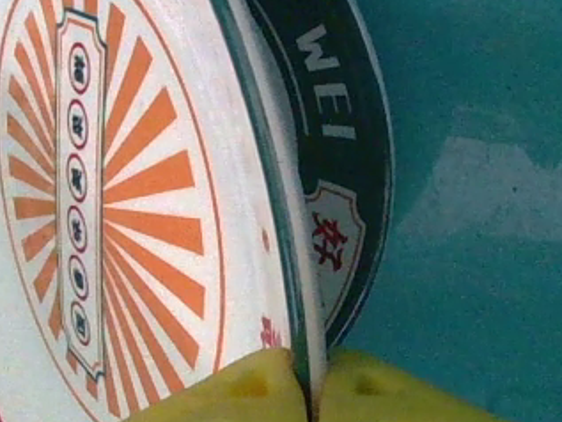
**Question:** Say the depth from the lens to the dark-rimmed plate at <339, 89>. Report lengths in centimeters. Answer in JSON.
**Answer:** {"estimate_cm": 15.8}

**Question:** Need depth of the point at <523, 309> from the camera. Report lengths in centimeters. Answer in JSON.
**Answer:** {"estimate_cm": 18.8}

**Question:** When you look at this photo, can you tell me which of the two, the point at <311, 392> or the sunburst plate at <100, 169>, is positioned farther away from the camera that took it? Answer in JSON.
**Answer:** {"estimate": "sunburst plate at <100, 169>"}

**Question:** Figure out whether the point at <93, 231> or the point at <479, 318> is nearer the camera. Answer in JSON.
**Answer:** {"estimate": "point at <93, 231>"}

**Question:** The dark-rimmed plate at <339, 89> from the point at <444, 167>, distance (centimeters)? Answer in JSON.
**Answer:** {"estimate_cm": 4.0}

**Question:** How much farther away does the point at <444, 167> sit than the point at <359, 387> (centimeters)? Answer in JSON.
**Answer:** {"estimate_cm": 9.7}

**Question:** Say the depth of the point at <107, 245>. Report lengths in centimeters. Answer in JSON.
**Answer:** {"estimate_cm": 14.1}

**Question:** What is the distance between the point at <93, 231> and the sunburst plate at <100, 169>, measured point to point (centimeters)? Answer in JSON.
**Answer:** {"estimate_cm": 1.5}

